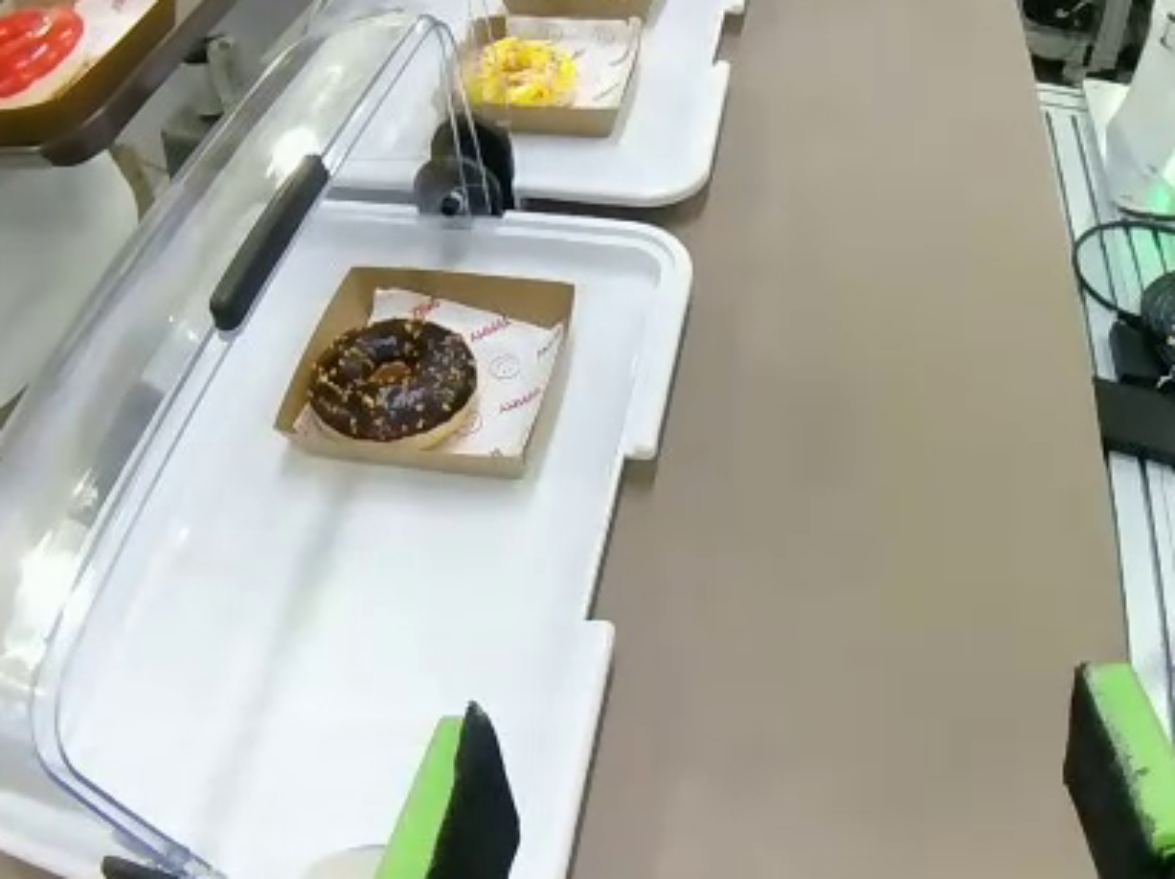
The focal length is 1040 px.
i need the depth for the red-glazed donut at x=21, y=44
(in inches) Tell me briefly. Looks like 17.9 inches.
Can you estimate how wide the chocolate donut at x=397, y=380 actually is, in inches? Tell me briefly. Something like 3.6 inches.
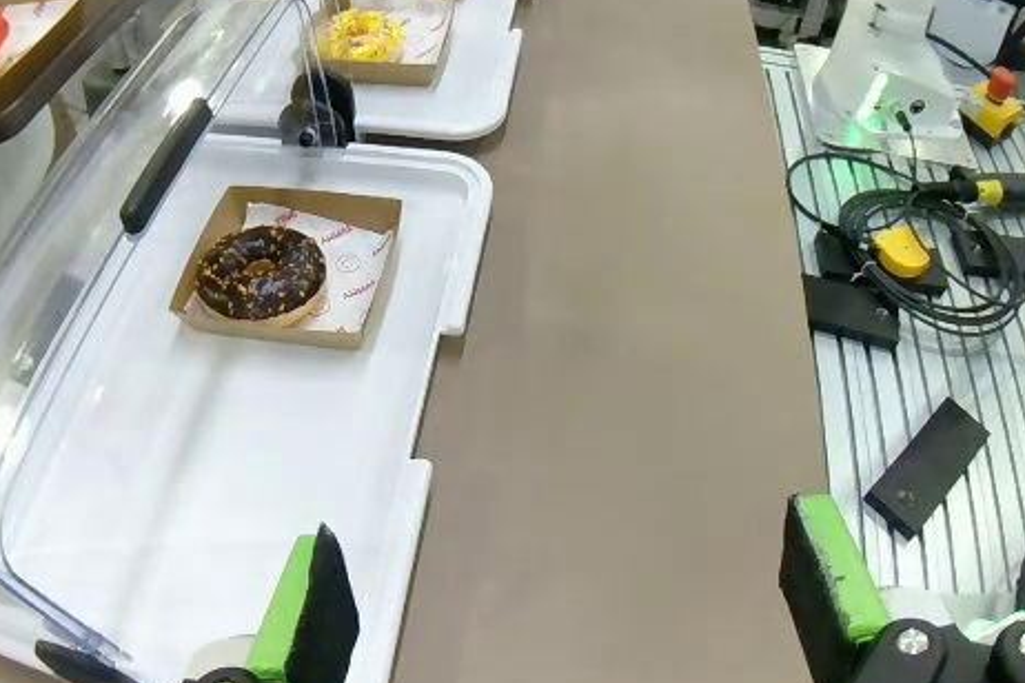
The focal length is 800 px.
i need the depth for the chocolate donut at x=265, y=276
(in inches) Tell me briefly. Looks like 21.6 inches.
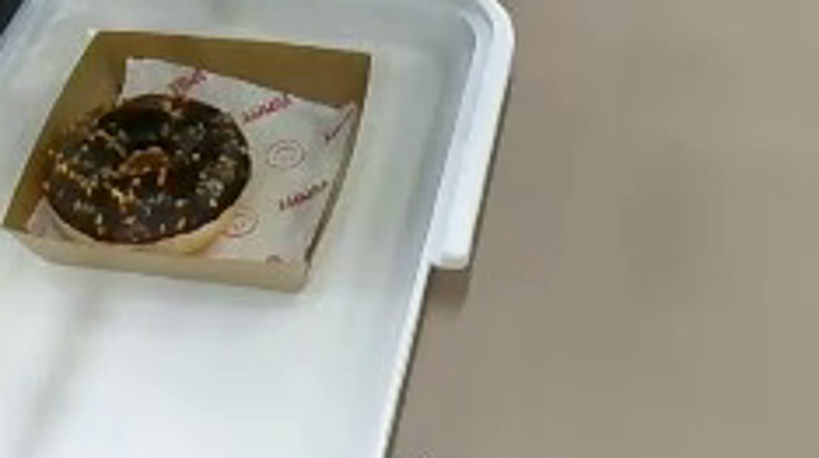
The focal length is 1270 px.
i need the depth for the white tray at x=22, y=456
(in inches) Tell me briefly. Looks like 19.0 inches.
